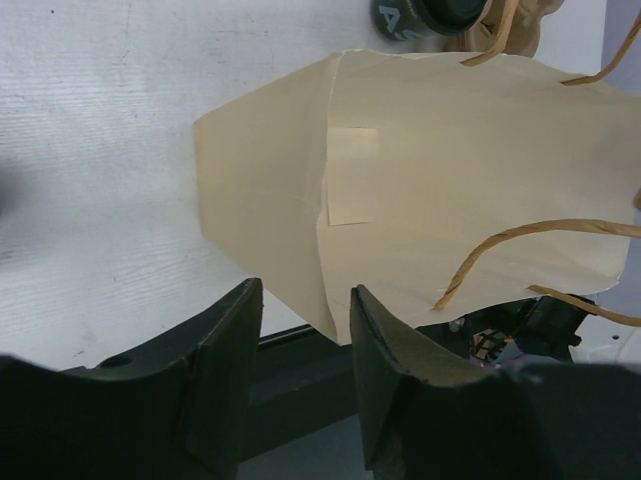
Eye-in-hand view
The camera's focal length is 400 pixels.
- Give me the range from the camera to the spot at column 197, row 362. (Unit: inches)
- 3.0 inches
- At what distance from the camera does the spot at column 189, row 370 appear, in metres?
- 0.072 metres
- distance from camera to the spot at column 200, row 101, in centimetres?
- 37.0 centimetres
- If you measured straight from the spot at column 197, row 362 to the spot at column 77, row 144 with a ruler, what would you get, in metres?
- 0.332 metres
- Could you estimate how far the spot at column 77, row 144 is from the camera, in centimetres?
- 33.2 centimetres
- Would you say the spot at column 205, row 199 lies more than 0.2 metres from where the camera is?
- Yes
